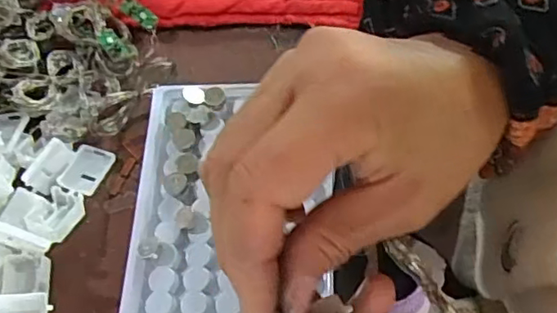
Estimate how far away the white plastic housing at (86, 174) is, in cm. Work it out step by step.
Edges: (100, 149), (71, 191)
Physical size ≈ 2.7 cm
Apparent size = √((100 - 71)² + (191 - 149)²) = 51 px
Focal length ≈ 580 px
Distance = focal length · physical size / apparent size = 580 · 2.7 / 51 = 30.7 cm
